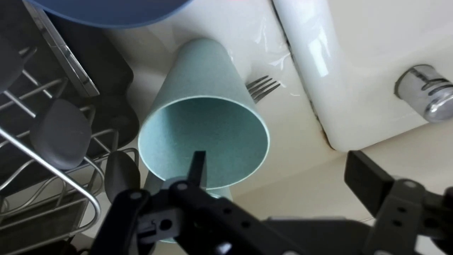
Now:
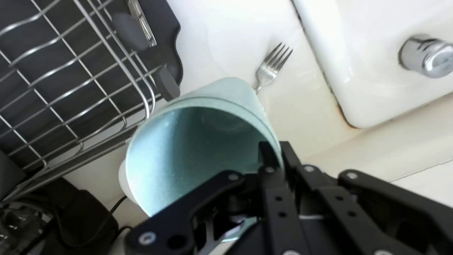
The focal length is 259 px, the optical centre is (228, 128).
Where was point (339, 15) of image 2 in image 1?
[338, 42]
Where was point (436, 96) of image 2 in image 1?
[423, 123]
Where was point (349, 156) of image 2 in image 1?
[330, 182]
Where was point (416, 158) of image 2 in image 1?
hidden
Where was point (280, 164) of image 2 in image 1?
on the gripper
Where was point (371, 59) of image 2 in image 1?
[366, 89]
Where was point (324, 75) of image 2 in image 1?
[311, 103]
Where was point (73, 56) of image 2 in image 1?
out of view
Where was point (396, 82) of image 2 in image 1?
[388, 111]
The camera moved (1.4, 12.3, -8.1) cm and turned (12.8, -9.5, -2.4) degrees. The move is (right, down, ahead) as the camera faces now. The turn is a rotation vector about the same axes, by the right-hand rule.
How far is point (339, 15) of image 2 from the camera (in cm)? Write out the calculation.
Match in image 1: (338, 42)
Lens distortion: small
Corrected for the turn = (338, 42) rotated by (-12.8, 9.5, 2.4) degrees = (389, 104)
Parallax in y = 104 - 15 = 89 px
Pixels from centre = 104 - 128 = -24 px
Depth = (focal length * move down - pixels from centre * move ahead) / parallax = (259 * 12.3 - (-24) * (-8.1)) / 89 = (3185.7 - 194.4) / 89 = 2991.3 / 89 = 33.6 cm
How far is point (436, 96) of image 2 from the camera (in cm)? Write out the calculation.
Match in image 1: (423, 123)
Lens distortion: small
Corrected for the turn = (423, 123) rotated by (-12.8, 9.5, 2.4) degrees = (506, 197)
Parallax in y = 197 - 96 = 101 px
Pixels from centre = 197 - 128 = 69 px
Depth = (focal length * move down - pixels from centre * move ahead) / parallax = (259 * 12.3 - 69 * (-8.1)) / 101 = (3185.7 - (-558.9)) / 101 = 3744.6 / 101 = 37.1 cm
